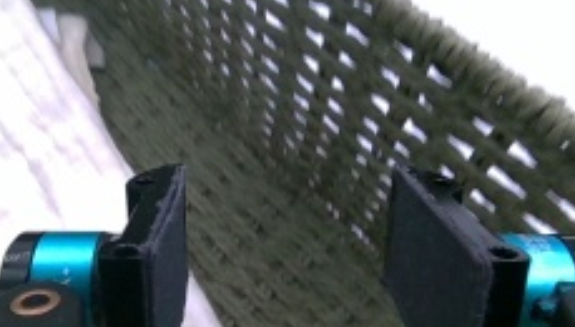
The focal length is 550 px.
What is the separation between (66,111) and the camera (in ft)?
0.66

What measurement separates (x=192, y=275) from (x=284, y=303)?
0.04 m

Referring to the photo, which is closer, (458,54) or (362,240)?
(458,54)

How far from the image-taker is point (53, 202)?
7.46 inches

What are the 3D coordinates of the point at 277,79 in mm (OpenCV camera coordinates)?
(-4, -29, 188)

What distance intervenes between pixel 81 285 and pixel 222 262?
140mm

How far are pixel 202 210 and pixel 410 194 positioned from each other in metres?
0.14

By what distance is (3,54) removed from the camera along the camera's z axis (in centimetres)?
20.2

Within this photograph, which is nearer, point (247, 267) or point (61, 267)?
point (61, 267)

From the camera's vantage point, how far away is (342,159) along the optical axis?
19.0 cm

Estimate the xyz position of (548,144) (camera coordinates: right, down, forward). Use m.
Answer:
(0.056, -0.004, 0.123)

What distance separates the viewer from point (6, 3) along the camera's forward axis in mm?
209

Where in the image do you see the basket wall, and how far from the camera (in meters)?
(357, 96), 0.162 meters

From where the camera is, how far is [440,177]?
10.1 cm

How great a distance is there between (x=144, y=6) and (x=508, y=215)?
6.76 inches

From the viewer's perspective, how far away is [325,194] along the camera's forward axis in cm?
21.8

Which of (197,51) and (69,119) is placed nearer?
(69,119)

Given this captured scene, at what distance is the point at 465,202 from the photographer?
0.512 feet
